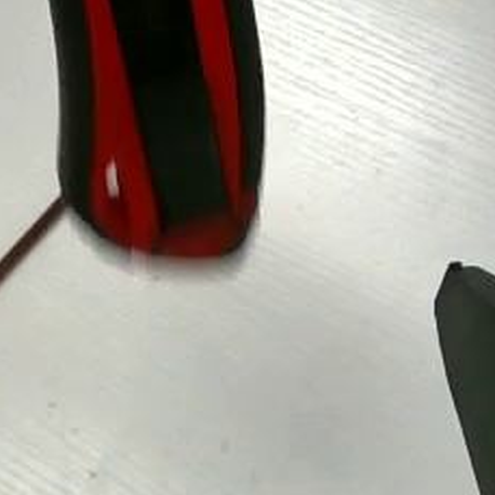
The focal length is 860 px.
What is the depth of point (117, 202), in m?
0.16
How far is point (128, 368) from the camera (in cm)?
37.2
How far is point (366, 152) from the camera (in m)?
0.36
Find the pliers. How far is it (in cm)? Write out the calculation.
Pixel: (145, 18)
Endpoints: (56, 44), (254, 13)
Size in the image = sqrt((254 - 56)^2 + (44 - 13)^2) = 200 px
Physical size: about 3.5 cm
Distance from the camera = focal length * physical size / size in the image = 860 * 3.5 / 200 = 15.1 cm
